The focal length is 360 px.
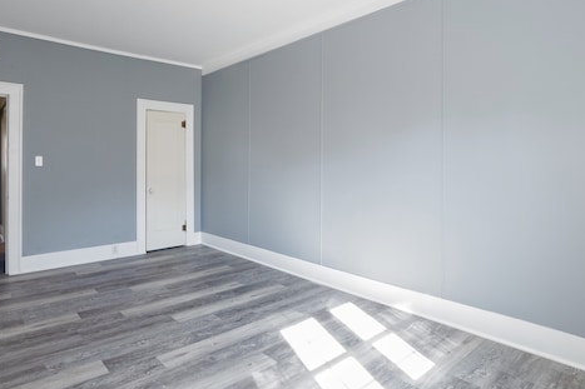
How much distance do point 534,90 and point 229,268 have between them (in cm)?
344

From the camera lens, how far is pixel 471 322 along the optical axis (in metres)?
2.98

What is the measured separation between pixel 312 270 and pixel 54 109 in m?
3.67

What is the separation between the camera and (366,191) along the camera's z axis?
3558 mm

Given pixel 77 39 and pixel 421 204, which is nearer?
pixel 421 204

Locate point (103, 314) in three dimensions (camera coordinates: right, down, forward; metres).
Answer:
(-1.63, 1.03, 2.94)

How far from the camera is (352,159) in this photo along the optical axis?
3.65 meters

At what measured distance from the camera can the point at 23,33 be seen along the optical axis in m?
3.75

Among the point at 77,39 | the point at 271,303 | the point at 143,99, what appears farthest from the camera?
the point at 143,99

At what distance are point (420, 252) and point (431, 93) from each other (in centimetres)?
134

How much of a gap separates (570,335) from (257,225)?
10.4ft

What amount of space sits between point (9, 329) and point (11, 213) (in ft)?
5.85

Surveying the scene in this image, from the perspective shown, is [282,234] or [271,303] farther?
[282,234]

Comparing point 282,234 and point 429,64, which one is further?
point 282,234

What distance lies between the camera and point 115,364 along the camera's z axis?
2.24 m

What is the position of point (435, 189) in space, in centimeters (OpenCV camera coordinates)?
(116, -5, 311)

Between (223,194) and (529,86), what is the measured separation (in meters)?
3.78

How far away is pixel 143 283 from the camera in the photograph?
375cm

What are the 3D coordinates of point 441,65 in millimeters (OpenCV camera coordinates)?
(1196, -1057, 3029)

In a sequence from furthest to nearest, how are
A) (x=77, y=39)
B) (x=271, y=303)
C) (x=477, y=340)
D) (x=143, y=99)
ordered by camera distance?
1. (x=143, y=99)
2. (x=77, y=39)
3. (x=271, y=303)
4. (x=477, y=340)

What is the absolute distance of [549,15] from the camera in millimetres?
2545

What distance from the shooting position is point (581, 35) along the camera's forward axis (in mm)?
2446

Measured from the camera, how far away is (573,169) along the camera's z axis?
8.26 ft
